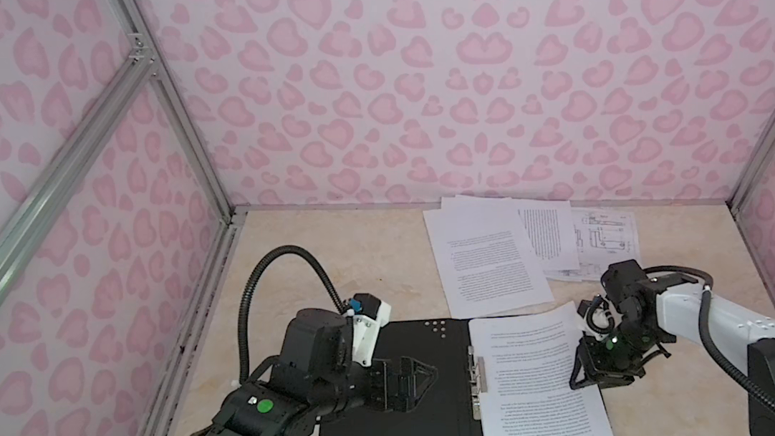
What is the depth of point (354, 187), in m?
1.23
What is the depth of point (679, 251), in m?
1.16
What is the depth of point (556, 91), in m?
1.05
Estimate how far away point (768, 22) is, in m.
0.94
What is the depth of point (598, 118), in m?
1.09
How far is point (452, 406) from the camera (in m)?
0.91
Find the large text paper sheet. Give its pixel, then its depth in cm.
(488, 263), 112.1 cm
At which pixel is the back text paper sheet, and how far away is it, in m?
(549, 224), 1.189 m
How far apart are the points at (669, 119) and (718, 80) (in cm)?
11.1
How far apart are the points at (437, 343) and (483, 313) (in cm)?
11.0
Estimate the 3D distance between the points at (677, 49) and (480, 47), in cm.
35.9
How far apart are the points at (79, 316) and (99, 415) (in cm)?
16.7
